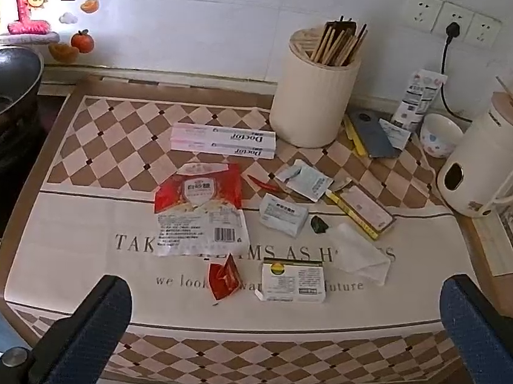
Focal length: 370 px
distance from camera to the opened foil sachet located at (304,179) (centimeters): 69.0
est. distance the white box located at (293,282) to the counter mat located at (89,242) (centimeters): 32.4
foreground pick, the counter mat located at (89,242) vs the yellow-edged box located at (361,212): counter mat
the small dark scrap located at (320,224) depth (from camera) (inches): 24.4
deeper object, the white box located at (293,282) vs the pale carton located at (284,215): pale carton
